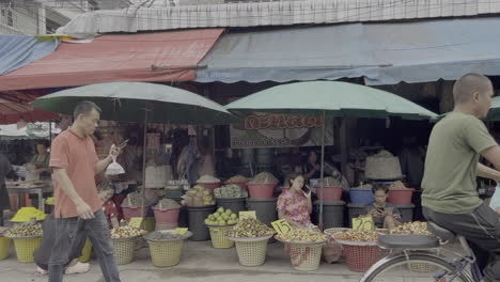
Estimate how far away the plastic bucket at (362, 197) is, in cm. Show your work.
Edges: (349, 196), (373, 196)
Actual span: about 34.9 cm
Span in pixels = 373 - 349 = 24 px
Focal length: about 420 px
Distance = focal length * actual span / span in pixels = 420 * 34.9 / 24 = 610.8 cm
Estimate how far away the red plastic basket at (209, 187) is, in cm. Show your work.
Edges: (196, 184), (220, 183)
Actual span: about 40.2 cm
Span in pixels = sqrt((220 - 196)^2 + (184 - 183)^2) = 24 px
Distance = focal length * actual span / span in pixels = 420 * 40.2 / 24 = 703.5 cm
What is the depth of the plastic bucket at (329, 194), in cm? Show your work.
Edges: (316, 193), (342, 194)
Actual span: about 37.9 cm
Span in pixels = sqrt((342 - 316)^2 + (194 - 193)^2) = 26 px
Distance = focal length * actual span / span in pixels = 420 * 37.9 / 26 = 612.2 cm
